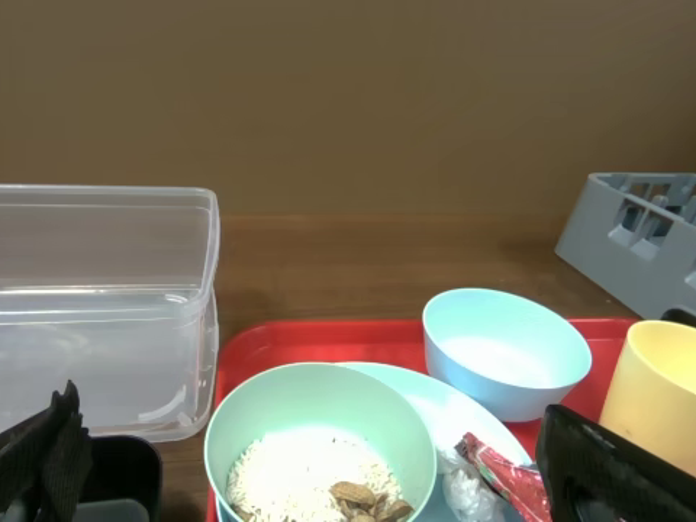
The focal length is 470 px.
depth from camera for the spot at pixel (x=193, y=363)
Report lengths in meters. No need to be exact. Number only.
=> 0.28
Could you estimate how far the spot at pixel (x=96, y=313) is from the camera? Report lengths in meters. No need to be exact. Number only.
=> 0.24
What distance is the spot at pixel (x=487, y=311) from the camera at? Report lengths in meters. No need to be exact. Number only.
=> 0.41
Which is further into the scene, the spot at pixel (x=64, y=150) or the spot at pixel (x=232, y=469)?
=> spot at pixel (x=64, y=150)
